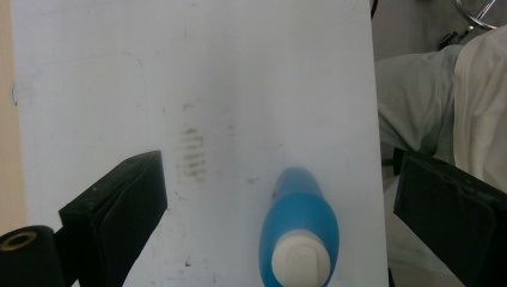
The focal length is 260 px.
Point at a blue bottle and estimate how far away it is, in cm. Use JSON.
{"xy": [300, 236], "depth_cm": 14.7}
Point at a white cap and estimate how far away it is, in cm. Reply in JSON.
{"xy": [300, 260], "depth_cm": 14.0}
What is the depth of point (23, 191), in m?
0.380
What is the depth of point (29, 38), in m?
0.374
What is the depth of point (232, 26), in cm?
33.9
